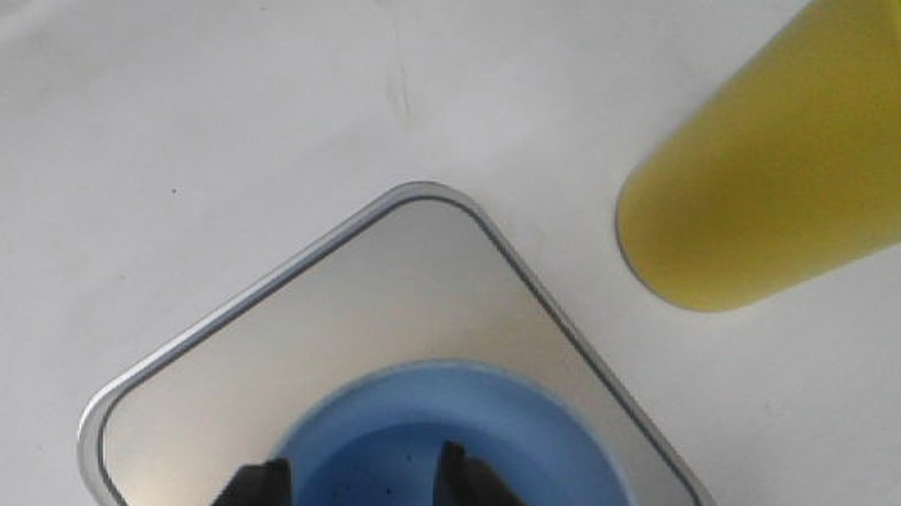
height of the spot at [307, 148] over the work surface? 0.0cm
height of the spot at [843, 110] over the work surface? 11.9cm
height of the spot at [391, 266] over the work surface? 3.8cm
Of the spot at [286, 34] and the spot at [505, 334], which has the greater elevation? The spot at [505, 334]
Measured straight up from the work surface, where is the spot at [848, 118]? 11.9cm
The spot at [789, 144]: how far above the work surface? 9.9cm
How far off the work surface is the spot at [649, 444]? 3.7cm
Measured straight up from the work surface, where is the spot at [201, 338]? 3.8cm
